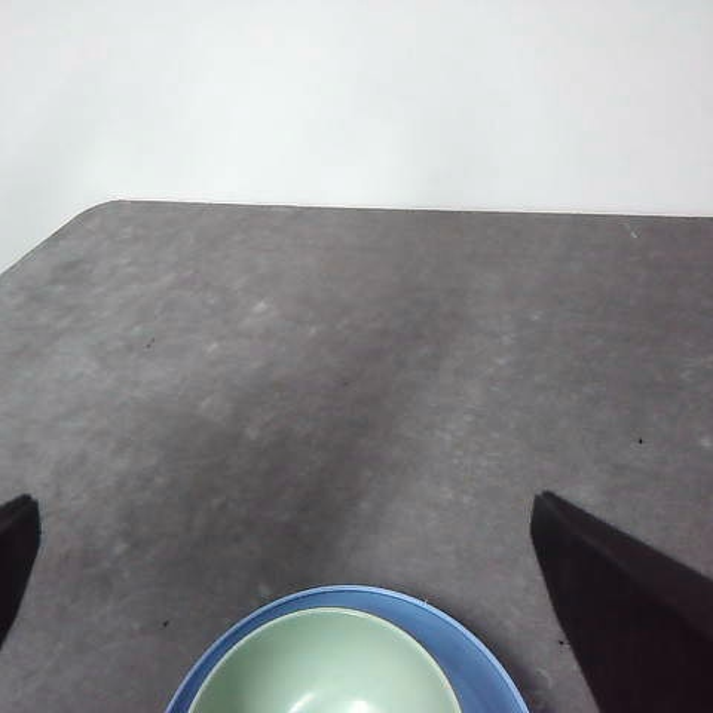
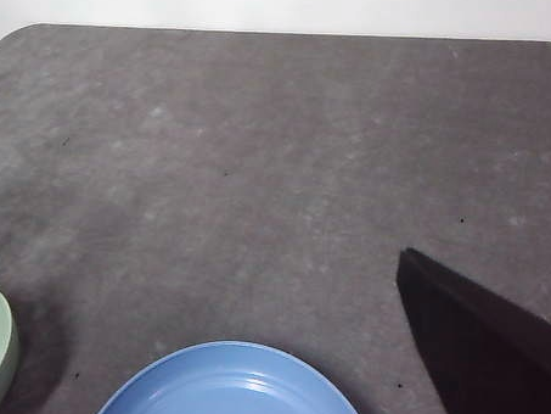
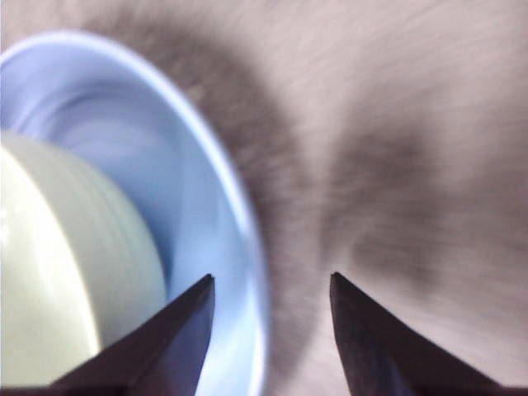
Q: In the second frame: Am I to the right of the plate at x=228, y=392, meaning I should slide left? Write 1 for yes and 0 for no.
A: 0
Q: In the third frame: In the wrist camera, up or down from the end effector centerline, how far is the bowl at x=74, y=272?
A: up 0.008 m
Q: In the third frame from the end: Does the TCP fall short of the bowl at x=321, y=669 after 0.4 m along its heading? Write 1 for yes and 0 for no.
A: 0
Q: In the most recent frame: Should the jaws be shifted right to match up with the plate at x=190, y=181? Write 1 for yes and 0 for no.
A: 0
